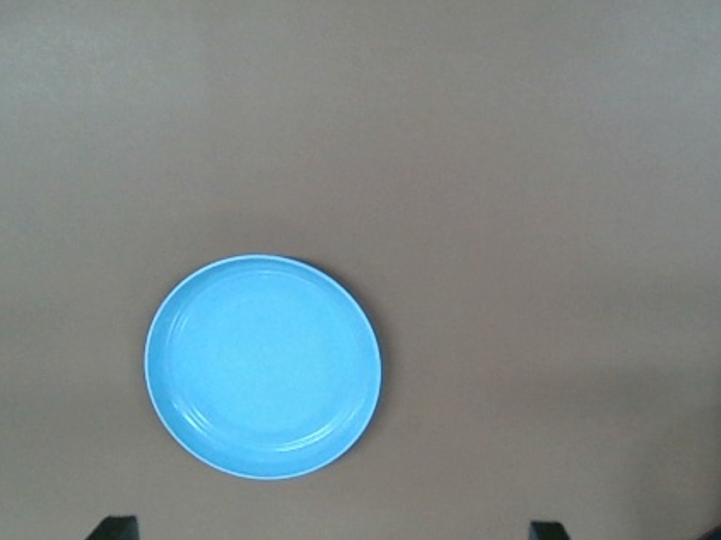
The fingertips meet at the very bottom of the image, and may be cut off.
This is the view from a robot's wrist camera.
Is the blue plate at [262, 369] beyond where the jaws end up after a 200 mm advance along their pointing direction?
Yes
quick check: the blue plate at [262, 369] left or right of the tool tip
Left
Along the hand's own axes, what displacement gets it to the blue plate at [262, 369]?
90 mm to the left, 51 mm down and 407 mm forward
